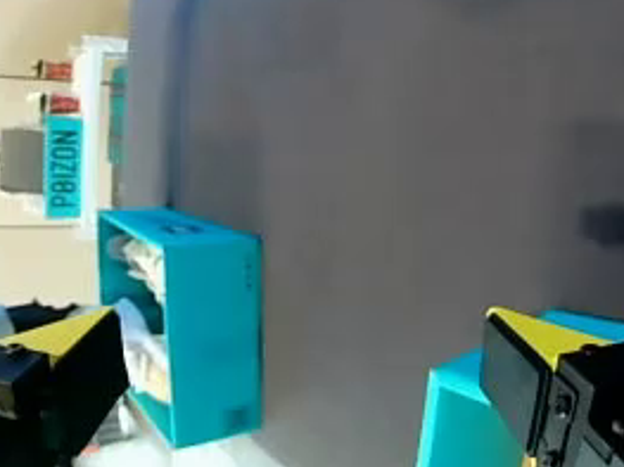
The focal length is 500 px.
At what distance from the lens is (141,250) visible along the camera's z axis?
77.7 centimetres

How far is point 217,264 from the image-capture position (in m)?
0.642

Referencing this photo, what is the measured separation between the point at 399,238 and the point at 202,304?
288 mm

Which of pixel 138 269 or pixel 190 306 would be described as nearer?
pixel 190 306

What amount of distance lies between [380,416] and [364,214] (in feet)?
0.725

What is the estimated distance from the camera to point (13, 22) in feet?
6.104

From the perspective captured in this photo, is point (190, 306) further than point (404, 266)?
Yes

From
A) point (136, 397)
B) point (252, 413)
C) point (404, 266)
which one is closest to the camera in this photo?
point (404, 266)

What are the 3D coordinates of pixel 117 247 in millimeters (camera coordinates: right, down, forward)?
(-341, 35, 845)

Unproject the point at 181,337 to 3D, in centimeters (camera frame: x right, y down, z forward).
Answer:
(-16.4, 13.8, 62.3)

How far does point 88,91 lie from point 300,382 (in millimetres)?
1602

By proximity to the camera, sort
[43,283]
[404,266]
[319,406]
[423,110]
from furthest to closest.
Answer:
[43,283] → [319,406] → [404,266] → [423,110]

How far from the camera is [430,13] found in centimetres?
41.4

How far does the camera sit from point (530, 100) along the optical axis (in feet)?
1.151

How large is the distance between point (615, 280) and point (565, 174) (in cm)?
8.8

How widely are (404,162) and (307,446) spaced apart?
405 mm

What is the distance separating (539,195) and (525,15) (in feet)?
0.463

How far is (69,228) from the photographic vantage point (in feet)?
8.158

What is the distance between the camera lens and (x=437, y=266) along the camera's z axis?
0.443 meters

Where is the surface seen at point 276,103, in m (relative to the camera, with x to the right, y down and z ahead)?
(-0.046, -0.165, 0.623)

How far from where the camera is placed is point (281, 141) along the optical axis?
0.618m

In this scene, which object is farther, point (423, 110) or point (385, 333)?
point (385, 333)

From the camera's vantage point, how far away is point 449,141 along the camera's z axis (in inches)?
16.47
